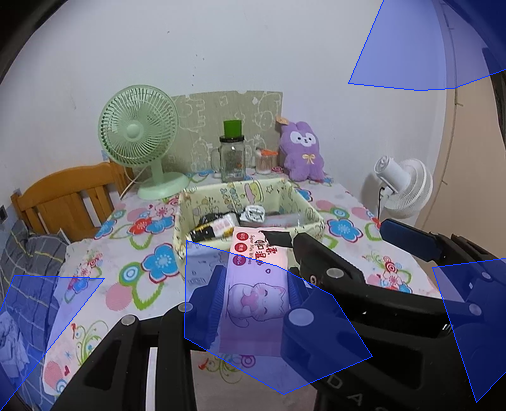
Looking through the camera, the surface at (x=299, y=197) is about 12 inches away.
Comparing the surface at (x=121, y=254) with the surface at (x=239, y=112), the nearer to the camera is the surface at (x=121, y=254).
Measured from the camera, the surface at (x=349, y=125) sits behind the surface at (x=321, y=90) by 4 inches.
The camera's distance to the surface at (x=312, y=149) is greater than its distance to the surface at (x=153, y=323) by 20 inches.
